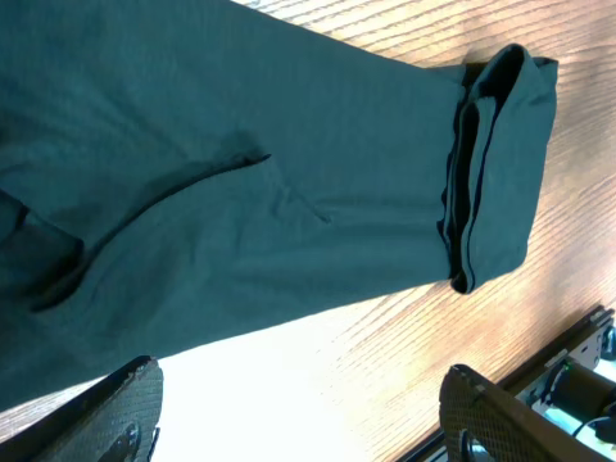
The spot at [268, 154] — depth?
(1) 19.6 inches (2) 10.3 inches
2
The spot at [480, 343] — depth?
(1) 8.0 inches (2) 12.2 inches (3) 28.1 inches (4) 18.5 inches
4
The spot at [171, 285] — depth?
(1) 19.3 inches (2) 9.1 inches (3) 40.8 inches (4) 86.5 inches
2
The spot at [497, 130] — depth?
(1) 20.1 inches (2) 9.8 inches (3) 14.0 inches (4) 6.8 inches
3
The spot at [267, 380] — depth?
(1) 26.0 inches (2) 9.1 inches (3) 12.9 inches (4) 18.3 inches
3
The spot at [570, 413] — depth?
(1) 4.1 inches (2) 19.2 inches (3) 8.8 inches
2
